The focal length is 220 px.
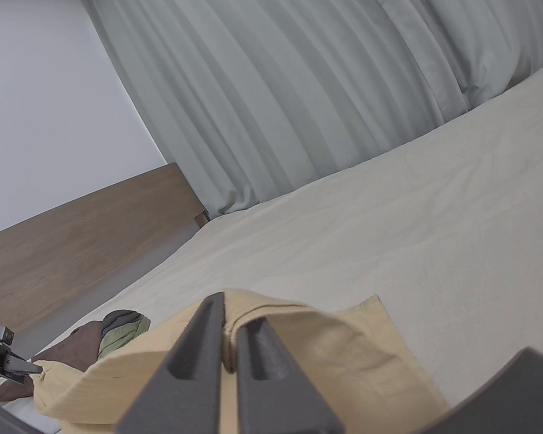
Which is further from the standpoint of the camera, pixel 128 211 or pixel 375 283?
pixel 128 211

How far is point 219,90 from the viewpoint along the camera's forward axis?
1012mm

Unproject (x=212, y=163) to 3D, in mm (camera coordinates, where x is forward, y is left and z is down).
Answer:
(1202, 341, -312)

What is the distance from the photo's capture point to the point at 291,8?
675 millimetres

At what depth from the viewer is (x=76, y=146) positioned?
830 millimetres

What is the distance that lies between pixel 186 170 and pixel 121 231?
1.780 feet

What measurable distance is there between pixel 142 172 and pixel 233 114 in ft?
2.199

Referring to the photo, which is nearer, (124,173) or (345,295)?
(345,295)

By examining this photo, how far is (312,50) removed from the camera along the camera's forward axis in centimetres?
75.9

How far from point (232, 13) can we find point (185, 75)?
17.35 inches

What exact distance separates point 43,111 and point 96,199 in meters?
0.623

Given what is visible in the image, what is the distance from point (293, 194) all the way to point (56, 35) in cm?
192.3

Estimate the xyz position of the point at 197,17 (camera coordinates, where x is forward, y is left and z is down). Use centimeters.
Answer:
(79.5, 34.5, -104.0)

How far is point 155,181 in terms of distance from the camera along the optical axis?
1.147 meters

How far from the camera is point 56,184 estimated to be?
2.382ft

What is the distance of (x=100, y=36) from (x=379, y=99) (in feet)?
6.391

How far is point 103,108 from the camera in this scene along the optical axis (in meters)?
0.981

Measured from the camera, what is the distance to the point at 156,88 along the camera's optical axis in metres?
1.075

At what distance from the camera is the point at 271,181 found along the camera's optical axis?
3.877 feet

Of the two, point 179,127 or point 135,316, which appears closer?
point 135,316

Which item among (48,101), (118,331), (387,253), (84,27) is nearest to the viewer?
(387,253)

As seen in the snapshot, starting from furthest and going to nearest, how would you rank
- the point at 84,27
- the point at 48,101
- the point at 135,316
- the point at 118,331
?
the point at 84,27 > the point at 48,101 > the point at 135,316 > the point at 118,331

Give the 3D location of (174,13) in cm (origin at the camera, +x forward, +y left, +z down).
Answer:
(81.7, 50.5, -116.0)
